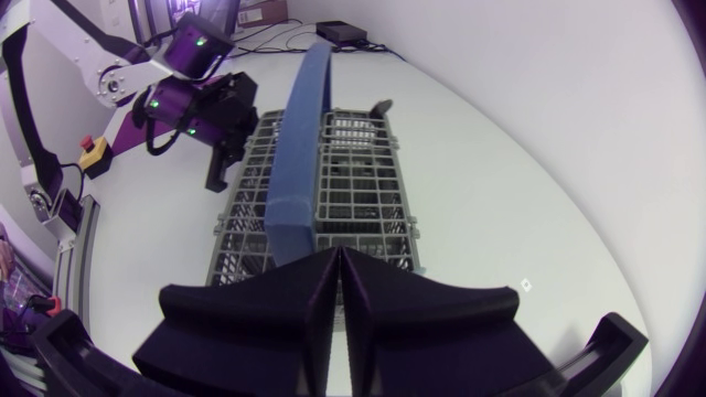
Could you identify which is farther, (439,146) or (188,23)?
(439,146)

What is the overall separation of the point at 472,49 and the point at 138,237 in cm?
78.4

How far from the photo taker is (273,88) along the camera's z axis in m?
0.571

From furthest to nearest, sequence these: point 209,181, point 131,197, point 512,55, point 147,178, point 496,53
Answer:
point 496,53 → point 512,55 → point 147,178 → point 131,197 → point 209,181

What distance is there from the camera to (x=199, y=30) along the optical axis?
17.7 cm

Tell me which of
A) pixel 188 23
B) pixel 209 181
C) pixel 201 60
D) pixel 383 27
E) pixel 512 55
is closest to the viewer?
pixel 188 23

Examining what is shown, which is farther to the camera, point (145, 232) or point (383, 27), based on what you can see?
point (383, 27)

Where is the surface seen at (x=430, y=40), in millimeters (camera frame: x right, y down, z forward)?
(251, -417, 599)

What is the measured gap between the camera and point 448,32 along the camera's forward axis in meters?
0.530

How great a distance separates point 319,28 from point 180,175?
2.738ft

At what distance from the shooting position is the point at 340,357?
0.212 meters

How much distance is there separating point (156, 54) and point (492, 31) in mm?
618

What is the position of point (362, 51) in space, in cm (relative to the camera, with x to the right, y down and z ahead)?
(6.7, -46.4, 77.5)

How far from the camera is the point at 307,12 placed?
130.9 cm

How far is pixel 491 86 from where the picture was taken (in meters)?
0.487

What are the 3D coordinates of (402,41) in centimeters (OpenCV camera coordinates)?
(19.3, -47.2, 70.6)

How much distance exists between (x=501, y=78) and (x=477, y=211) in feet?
1.126

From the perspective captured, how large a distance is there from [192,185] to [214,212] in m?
0.079

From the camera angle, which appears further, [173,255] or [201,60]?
[173,255]

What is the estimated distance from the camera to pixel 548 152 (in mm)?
402

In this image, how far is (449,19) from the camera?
1.648ft

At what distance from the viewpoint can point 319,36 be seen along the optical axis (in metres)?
0.907

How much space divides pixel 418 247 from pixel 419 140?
0.221 meters
